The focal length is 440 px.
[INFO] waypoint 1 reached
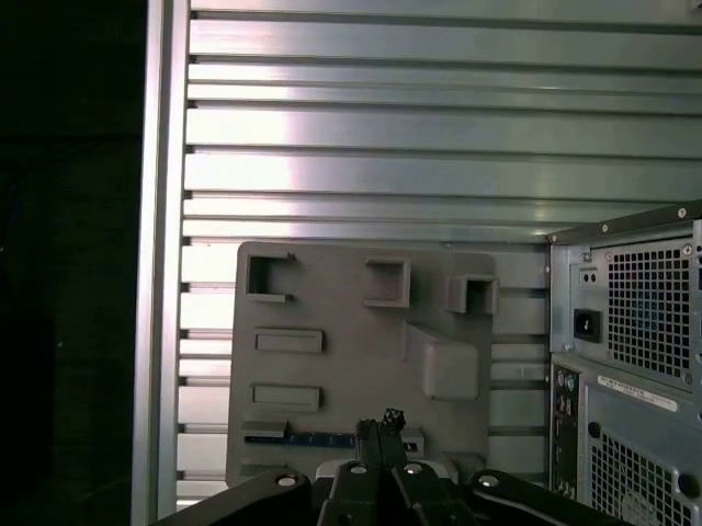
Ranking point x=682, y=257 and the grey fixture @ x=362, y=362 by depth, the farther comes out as the grey fixture @ x=362, y=362.
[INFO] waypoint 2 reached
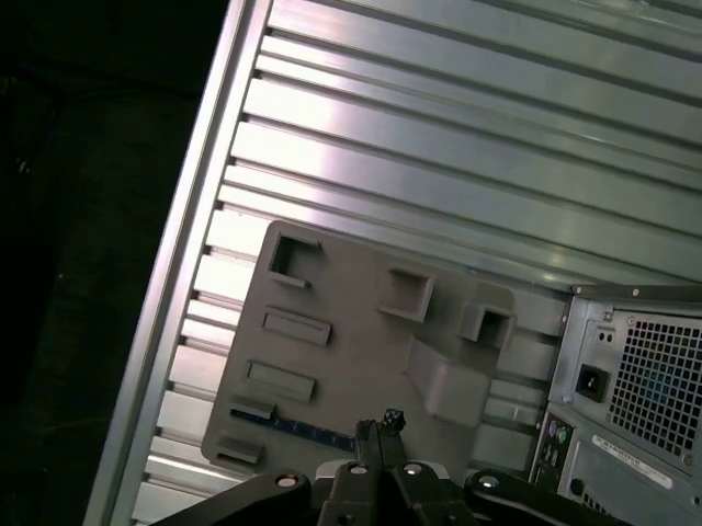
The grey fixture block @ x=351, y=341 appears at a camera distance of 363 mm.
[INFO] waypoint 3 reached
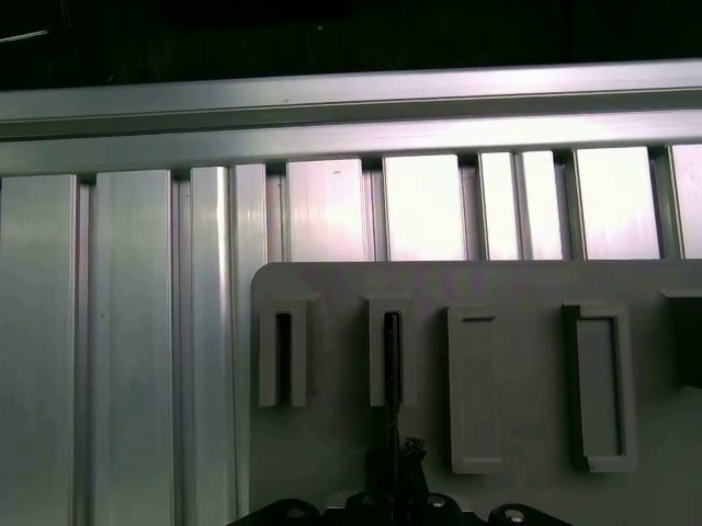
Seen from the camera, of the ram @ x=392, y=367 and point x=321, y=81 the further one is point x=321, y=81.
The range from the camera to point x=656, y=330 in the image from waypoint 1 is 262 mm.
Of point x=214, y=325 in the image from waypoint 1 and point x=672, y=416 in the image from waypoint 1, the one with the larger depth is point x=214, y=325 in the image from waypoint 1.
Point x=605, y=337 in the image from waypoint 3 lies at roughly 158 mm from the camera.
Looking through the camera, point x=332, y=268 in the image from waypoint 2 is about 366 mm away.
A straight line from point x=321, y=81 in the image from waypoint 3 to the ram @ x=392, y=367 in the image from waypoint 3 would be 118 mm long.
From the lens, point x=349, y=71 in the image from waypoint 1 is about 378 mm away.
